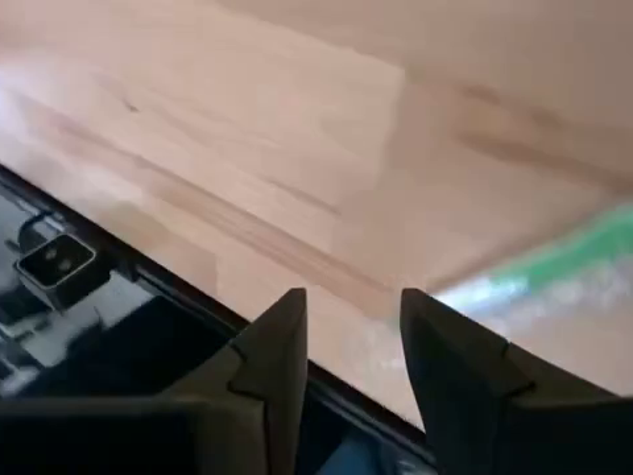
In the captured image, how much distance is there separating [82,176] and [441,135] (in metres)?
0.259

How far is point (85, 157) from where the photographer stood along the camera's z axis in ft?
0.925

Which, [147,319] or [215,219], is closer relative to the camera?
[215,219]

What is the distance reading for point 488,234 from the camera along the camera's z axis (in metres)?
0.149

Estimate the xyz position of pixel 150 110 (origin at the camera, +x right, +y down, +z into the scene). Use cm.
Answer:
(-8.3, -6.4, 21.4)

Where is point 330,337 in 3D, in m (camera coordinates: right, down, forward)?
(0.008, 0.055, 0.237)

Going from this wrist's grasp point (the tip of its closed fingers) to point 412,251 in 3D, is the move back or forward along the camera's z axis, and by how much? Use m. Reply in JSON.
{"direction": "forward", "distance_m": 0.063}

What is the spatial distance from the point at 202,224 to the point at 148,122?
0.204 feet

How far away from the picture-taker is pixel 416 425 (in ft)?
0.775

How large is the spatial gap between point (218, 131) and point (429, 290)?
0.385 ft

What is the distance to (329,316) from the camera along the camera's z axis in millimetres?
227

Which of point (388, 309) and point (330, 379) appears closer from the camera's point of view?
point (388, 309)

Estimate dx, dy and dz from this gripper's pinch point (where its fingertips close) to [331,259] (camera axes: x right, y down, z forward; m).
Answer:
(-0.004, -0.008, 0.092)

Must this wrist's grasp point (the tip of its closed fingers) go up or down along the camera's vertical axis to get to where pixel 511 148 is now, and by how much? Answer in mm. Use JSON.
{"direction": "up", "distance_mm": 45}

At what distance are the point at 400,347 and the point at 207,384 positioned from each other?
16.3cm

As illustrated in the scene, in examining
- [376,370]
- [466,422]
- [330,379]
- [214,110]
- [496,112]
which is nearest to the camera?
[466,422]

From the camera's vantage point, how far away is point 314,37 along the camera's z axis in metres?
0.144

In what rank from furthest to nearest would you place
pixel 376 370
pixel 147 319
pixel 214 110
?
pixel 147 319
pixel 376 370
pixel 214 110

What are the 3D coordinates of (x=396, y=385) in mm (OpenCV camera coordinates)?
(42, 79, 227)

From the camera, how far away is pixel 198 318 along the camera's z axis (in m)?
0.304

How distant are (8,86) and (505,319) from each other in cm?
33.3

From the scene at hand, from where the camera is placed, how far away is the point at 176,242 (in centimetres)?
27.4

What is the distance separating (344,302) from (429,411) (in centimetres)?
12.6

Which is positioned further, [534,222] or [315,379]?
[315,379]

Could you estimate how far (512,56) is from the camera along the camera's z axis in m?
0.115

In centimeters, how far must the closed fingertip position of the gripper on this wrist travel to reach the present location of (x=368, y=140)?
7.1

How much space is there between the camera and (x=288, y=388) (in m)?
0.075
